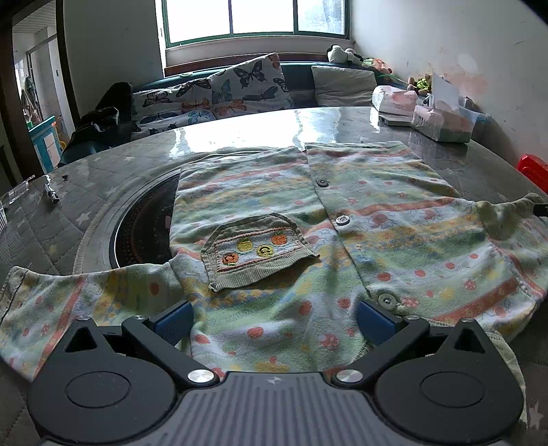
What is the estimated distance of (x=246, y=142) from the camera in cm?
38.2

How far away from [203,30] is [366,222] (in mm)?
2828

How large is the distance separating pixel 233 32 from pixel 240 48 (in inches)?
10.44

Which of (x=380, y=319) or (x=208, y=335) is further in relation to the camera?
(x=208, y=335)

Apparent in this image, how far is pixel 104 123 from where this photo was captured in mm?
1080

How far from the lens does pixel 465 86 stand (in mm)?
1242

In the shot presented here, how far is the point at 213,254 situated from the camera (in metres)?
0.20

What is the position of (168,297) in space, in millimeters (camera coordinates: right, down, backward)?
(-74, 39, -162)

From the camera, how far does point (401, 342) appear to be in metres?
0.07

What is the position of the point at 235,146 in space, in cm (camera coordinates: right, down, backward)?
(-6.2, -14.7, -37.1)

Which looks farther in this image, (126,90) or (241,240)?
(126,90)

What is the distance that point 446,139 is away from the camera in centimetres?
39.5

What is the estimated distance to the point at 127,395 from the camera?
0.152 feet

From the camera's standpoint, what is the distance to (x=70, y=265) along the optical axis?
19.5cm

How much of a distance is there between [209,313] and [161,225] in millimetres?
125

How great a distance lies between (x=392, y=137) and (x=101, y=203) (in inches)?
19.01

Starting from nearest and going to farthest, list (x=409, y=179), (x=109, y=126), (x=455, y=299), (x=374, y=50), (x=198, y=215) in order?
(x=455, y=299)
(x=198, y=215)
(x=409, y=179)
(x=109, y=126)
(x=374, y=50)
